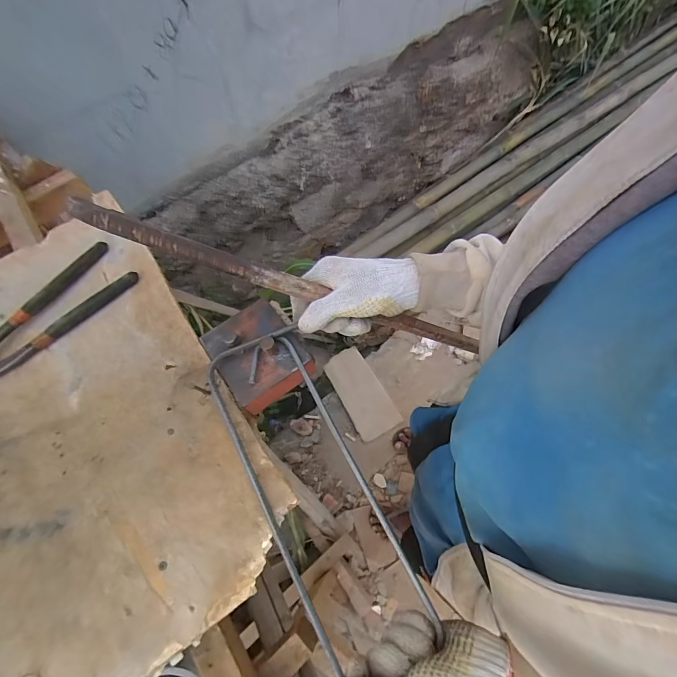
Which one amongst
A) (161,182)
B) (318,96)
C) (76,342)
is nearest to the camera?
(76,342)

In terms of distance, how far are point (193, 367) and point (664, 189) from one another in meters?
0.414

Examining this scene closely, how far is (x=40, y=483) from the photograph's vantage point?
0.373m

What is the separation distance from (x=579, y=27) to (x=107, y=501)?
8.066ft

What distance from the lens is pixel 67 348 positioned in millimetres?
423

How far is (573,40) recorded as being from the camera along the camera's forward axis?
178.0 cm

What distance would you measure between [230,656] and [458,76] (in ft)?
6.574

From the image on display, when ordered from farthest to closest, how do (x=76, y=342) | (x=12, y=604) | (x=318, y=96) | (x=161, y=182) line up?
(x=318, y=96)
(x=161, y=182)
(x=76, y=342)
(x=12, y=604)

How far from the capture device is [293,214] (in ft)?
4.909

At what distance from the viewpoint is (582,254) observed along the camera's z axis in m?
0.231

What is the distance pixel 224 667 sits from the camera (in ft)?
1.225

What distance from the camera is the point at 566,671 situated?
0.189 metres

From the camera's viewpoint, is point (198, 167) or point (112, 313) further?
point (198, 167)

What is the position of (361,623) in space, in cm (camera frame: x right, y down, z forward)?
(7.1, 85.9, 112.5)

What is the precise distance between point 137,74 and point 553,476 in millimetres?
1135

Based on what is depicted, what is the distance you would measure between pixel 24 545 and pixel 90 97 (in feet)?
3.015

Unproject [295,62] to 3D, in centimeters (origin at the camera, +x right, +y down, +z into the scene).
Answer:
(-13.1, -84.3, 114.0)

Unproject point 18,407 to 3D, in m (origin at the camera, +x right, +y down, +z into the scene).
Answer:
(-0.345, 0.074, 0.402)

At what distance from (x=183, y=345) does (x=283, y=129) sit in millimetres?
1135

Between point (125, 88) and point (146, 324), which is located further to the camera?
point (125, 88)

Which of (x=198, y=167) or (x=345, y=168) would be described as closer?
(x=198, y=167)

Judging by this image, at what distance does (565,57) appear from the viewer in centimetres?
192.8

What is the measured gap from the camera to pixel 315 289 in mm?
389
